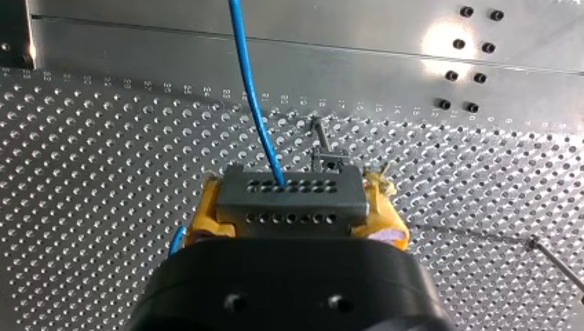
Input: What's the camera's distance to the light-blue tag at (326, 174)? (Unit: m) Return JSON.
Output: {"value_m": null}
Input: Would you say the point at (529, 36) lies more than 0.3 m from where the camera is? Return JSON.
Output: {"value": true}
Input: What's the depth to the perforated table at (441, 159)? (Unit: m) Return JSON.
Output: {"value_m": 0.458}
